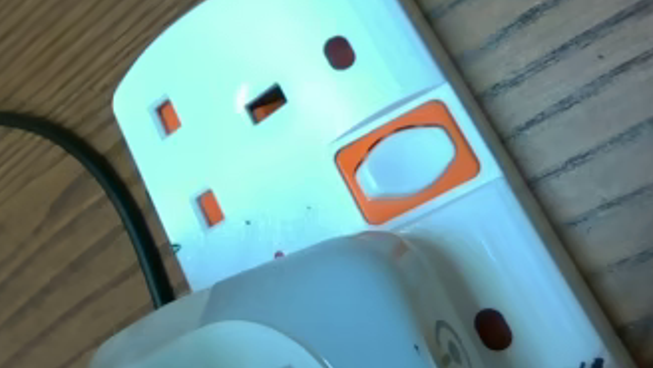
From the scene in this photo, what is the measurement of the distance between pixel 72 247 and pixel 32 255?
18 millimetres

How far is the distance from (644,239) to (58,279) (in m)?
0.15

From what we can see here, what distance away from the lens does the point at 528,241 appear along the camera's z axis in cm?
11.2

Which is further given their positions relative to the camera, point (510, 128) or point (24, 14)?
point (24, 14)

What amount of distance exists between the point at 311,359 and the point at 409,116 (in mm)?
50

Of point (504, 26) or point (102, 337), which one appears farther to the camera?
point (102, 337)

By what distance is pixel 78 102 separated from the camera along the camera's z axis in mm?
181

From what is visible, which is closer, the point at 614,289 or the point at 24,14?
the point at 614,289

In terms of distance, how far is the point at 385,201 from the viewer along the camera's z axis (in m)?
0.12

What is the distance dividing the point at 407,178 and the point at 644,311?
0.05m

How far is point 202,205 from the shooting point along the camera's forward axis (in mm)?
132

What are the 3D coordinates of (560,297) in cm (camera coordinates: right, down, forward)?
(3.7, 1.8, 11.0)

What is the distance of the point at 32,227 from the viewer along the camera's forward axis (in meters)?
0.19

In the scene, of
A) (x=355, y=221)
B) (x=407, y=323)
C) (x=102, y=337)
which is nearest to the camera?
(x=407, y=323)

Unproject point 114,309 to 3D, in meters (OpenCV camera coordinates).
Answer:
(-0.060, 0.036, 0.177)

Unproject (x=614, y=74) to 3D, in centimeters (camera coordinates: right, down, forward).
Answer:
(5.1, -2.0, 12.5)

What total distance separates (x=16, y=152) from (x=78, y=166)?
28 millimetres

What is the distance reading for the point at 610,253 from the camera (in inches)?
4.96

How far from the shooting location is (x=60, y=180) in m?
0.18

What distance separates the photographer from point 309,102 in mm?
121

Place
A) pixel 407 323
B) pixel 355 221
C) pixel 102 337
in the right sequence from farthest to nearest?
pixel 102 337
pixel 355 221
pixel 407 323

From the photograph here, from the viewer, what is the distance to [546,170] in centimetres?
13.0
